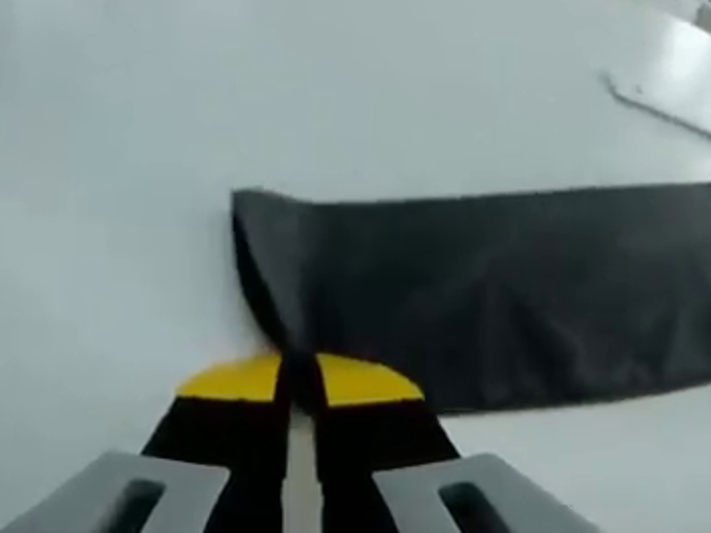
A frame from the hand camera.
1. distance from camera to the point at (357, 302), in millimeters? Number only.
148
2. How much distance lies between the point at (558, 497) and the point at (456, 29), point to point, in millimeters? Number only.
351
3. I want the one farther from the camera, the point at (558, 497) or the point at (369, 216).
point at (369, 216)
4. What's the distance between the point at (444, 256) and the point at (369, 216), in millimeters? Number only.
35
